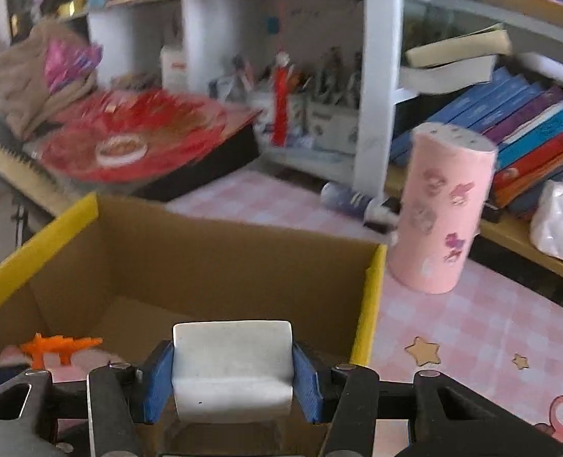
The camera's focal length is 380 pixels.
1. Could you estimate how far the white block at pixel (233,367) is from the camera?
Approx. 11.9 centimetres.
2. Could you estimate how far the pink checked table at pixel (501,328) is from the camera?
Approx. 34.3 centimetres.
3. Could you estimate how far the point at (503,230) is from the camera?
Approx. 43.3 centimetres.
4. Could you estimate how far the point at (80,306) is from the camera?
Approx. 29.3 centimetres.
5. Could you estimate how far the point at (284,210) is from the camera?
Approx. 51.4 centimetres.
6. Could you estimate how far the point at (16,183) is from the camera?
Approx. 56.2 centimetres.
